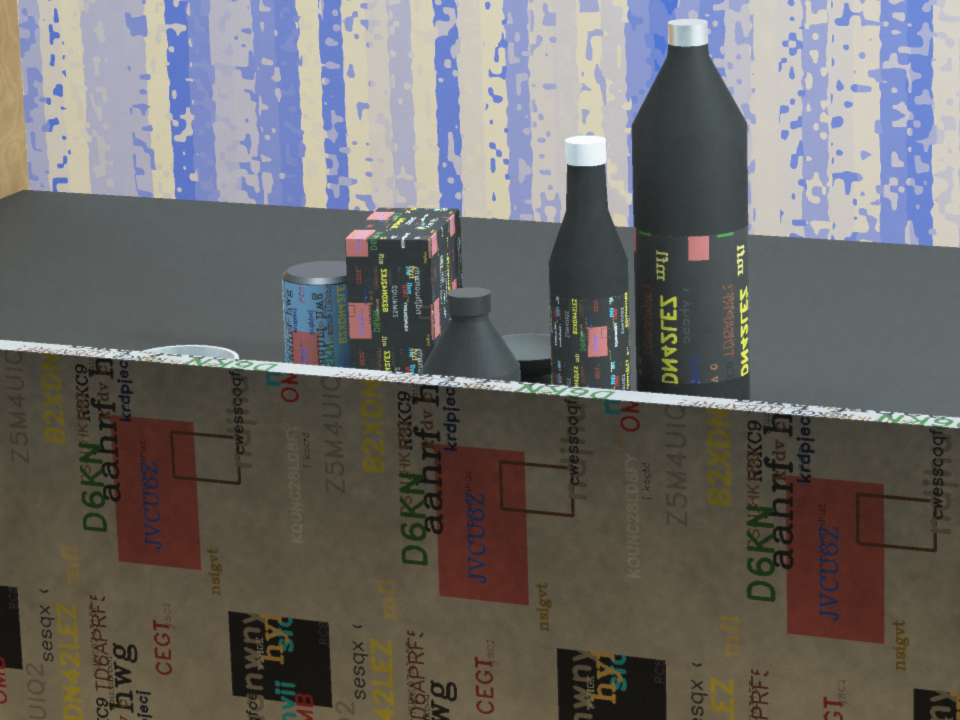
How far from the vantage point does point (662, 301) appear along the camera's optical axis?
2.63 meters

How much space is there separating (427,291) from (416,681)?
1.840 feet

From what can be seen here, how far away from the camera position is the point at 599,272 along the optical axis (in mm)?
2591

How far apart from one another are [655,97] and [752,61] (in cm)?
241.9

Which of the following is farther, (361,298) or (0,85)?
(0,85)

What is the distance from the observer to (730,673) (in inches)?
78.63

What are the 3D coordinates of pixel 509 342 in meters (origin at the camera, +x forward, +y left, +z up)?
(2.878, -0.025, 0.015)

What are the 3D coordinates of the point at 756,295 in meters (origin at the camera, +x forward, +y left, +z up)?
(3.070, -0.245, 0.057)

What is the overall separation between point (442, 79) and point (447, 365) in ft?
9.53

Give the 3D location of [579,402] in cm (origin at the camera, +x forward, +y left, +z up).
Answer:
(199.2, -5.7, -2.4)

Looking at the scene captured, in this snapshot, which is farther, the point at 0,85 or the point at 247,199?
the point at 247,199

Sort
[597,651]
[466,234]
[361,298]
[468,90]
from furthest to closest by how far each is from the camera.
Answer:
[468,90], [466,234], [361,298], [597,651]

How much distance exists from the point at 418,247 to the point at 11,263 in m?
0.81

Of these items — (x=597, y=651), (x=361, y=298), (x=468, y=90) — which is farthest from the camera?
(x=468, y=90)

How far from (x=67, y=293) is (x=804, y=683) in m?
1.33

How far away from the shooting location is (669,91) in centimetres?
260.3

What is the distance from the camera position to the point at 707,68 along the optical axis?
2.61 meters

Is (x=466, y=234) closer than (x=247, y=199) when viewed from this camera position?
Yes

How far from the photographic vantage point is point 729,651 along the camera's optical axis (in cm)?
199.4

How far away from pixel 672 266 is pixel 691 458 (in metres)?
0.66

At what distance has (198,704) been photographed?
7.043 feet

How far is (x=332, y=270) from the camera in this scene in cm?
268.3

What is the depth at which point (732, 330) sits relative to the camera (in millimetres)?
2640
